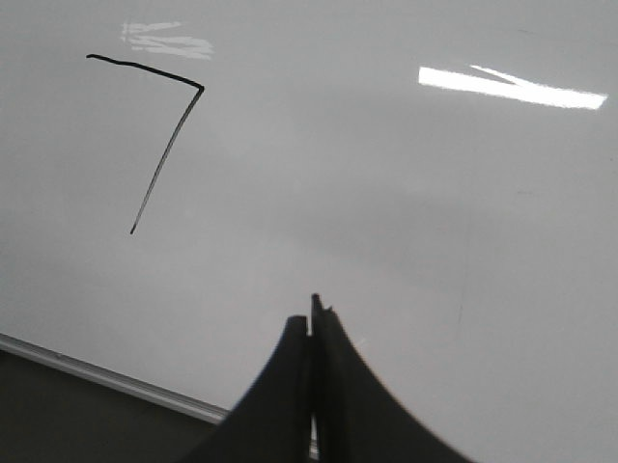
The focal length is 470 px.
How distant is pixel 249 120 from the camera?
1.184 feet

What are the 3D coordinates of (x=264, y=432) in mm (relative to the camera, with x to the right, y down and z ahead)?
(-6, 30, 68)

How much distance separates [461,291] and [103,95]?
1.052 ft

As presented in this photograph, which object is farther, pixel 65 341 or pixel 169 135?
pixel 65 341

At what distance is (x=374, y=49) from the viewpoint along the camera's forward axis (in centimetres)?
32.7

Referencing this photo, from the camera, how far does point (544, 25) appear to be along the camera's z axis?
0.297m

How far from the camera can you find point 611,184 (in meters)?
0.300

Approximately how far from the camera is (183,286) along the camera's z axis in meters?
0.394

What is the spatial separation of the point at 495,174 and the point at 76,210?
13.49 inches

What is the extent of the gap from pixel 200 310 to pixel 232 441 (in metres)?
0.339

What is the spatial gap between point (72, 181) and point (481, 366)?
1.185 ft

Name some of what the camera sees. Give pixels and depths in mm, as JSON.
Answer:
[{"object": "pale frame strip", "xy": [106, 376], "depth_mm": 427}]

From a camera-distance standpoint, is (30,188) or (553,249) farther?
(30,188)

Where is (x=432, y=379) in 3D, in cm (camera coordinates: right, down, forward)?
(9.0, 11.4, 34.3)

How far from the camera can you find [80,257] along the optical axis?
1.385 feet

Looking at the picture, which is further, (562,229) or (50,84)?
(50,84)

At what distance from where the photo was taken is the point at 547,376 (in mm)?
321

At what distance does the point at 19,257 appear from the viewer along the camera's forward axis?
0.441m
